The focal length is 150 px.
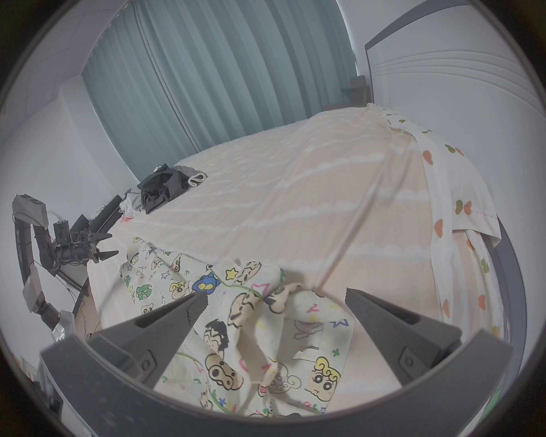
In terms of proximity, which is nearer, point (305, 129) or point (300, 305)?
point (300, 305)

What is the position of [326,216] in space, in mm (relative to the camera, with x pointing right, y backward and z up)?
(75, -199, 3)

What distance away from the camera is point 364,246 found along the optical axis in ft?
0.536

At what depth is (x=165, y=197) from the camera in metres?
0.622

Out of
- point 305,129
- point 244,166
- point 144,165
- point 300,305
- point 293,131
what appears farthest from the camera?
point 144,165

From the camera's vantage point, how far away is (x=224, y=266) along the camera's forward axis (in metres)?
0.237

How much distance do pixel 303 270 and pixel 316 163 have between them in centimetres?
18.4

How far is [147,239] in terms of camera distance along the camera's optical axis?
0.445 m

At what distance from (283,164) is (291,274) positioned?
1.002 ft

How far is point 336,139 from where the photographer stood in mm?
268

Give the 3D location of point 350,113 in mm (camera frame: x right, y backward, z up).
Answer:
(285, -429, 385)

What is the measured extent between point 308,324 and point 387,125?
43.2 centimetres

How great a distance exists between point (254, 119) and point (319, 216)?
1.426 m

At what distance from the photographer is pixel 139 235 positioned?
497 mm

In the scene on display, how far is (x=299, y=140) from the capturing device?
1.446 feet

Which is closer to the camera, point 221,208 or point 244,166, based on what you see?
point 221,208

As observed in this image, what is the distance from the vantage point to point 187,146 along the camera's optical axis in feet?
4.926

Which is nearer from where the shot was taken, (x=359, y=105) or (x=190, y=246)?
(x=190, y=246)

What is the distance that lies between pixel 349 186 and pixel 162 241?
0.513 metres

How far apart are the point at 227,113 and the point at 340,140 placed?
4.680 feet

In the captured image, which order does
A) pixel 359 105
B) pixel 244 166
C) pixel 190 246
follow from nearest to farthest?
pixel 190 246 < pixel 244 166 < pixel 359 105

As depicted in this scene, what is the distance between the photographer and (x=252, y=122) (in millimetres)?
1266

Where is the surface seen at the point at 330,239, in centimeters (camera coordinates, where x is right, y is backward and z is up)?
(7.5, -18.3, -2.7)
